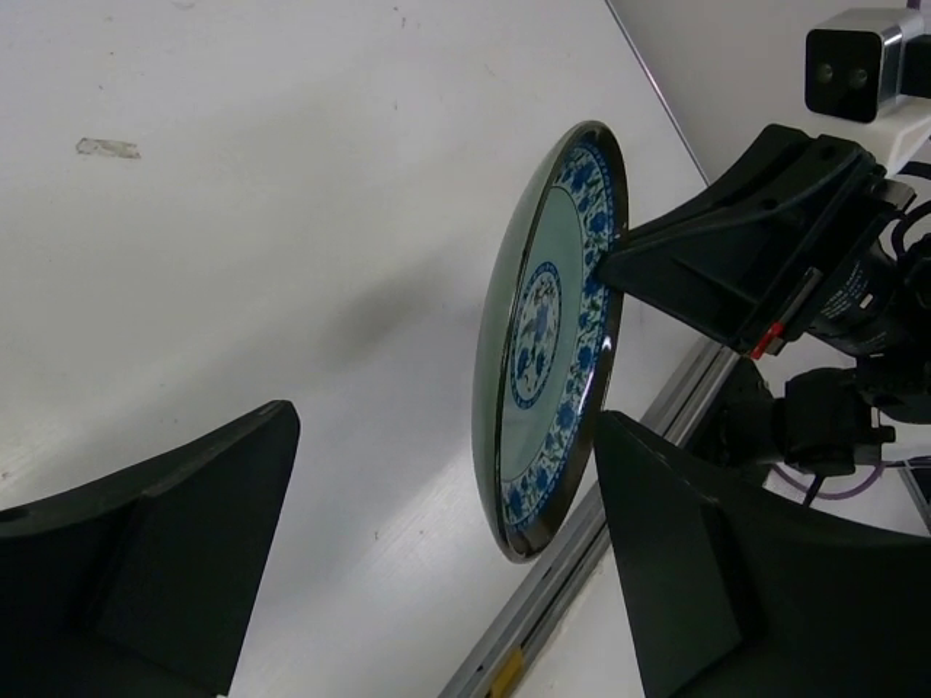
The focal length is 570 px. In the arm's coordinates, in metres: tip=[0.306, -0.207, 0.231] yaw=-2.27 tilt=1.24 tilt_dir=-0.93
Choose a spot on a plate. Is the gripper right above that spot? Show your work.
Plate: pixel (550, 320)
Where the gripper would land: (241, 473)
Error right in the picture: about 0.064 m
Error up in the picture: about 0.048 m
Picture right, in the arm's axes = (cos(yaw), sin(yaw)) = (cos(-2.27), sin(-2.27)) = (-0.644, -0.765)
Picture up, in the arm's axes = (-sin(yaw), cos(yaw)) = (0.765, -0.644)
Move = error right * picture right + error up * picture up = 0.064 * (-0.644, -0.765) + 0.048 * (0.765, -0.644) = (-0.004, -0.080) m
New position = tip + move = (0.306, -0.207) + (-0.004, -0.080) = (0.302, -0.287) m
Length of the move = sqrt((-0.004)^2 + (-0.080)^2) = 0.080 m
Lined up (within 0.02 m)? 0.080 >= 0.02, so no
